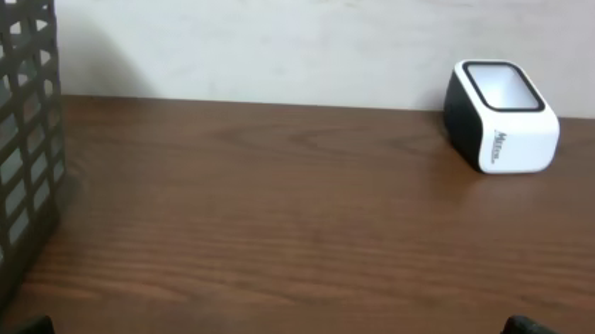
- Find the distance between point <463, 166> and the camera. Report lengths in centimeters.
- 51.6 centimeters
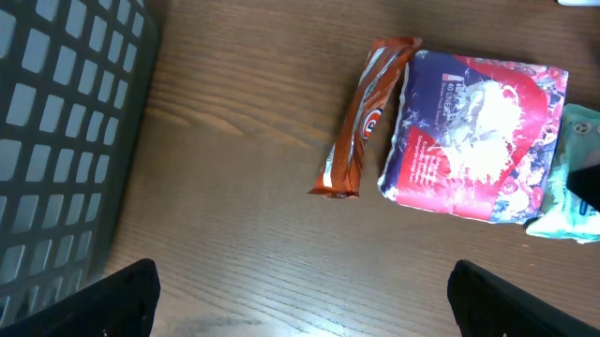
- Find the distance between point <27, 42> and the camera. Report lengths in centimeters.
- 19.1 centimeters
